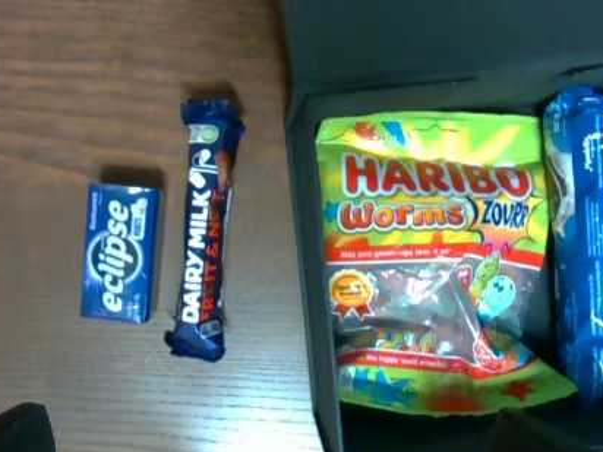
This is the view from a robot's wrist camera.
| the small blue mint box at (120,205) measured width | 3.8 centimeters |
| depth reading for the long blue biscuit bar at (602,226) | 24.8 centimeters |
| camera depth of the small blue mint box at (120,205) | 26.1 centimeters |
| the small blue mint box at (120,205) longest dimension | 7.5 centimeters |
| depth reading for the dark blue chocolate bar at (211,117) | 25.6 centimeters |
